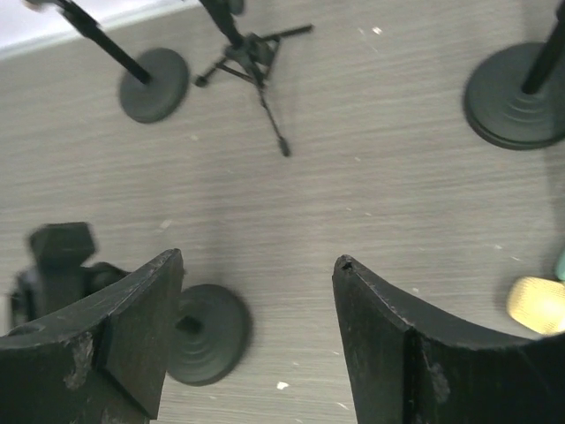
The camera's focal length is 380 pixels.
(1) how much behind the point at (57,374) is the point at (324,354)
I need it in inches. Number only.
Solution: 13.3
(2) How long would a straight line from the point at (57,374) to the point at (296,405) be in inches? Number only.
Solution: 15.0
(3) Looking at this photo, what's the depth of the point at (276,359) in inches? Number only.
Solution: 16.1
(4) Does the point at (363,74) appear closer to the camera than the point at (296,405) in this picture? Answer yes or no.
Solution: no
